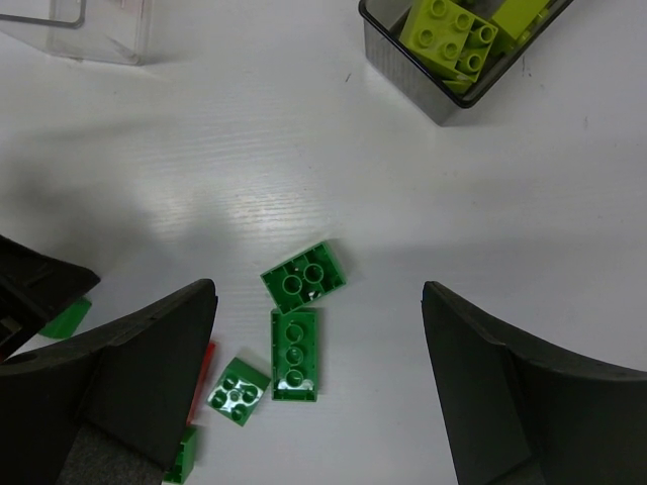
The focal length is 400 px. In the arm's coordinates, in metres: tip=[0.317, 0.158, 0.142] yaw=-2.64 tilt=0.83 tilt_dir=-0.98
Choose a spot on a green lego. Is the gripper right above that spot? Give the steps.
Green lego: pixel (310, 275)
Spot straight below the gripper: (344, 259)
Gap right in the image ~ -0.022 m
Gap up in the image ~ -0.009 m
Image right, in the arm's axes = (cos(yaw), sin(yaw)) = (cos(-2.64), sin(-2.64)) = (-0.877, -0.481)
Image up, in the arm's axes = (-sin(yaw), cos(yaw)) = (0.481, -0.877)
Move = gap right * image right + gap up * image up = -0.022 * (-0.877, -0.481) + (-0.009) * (0.481, -0.877) = (0.015, 0.018) m
Target = tip + move = (0.317, 0.158) + (0.015, 0.018) = (0.332, 0.176) m
Distance to move = sqrt(0.015**2 + 0.018**2) = 0.023 m
Lined up (within 0.02 m)? 0.023 >= 0.02, so no
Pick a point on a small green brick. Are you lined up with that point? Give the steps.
Small green brick: pixel (64, 325)
Spot straight below the gripper: (344, 259)
Gap right in the image ~ -0.202 m
Gap up in the image ~ -0.048 m
Image right, in the arm's axes = (cos(yaw), sin(yaw)) = (cos(-2.64), sin(-2.64)) = (-0.877, -0.481)
Image up, in the arm's axes = (-sin(yaw), cos(yaw)) = (0.481, -0.877)
Move = gap right * image right + gap up * image up = -0.202 * (-0.877, -0.481) + (-0.048) * (0.481, -0.877) = (0.154, 0.139) m
Target = tip + move = (0.317, 0.158) + (0.154, 0.139) = (0.471, 0.297) m
Distance to move = sqrt(0.154**2 + 0.139**2) = 0.207 m
Lined up (within 0.02 m)? 0.207 >= 0.02, so no
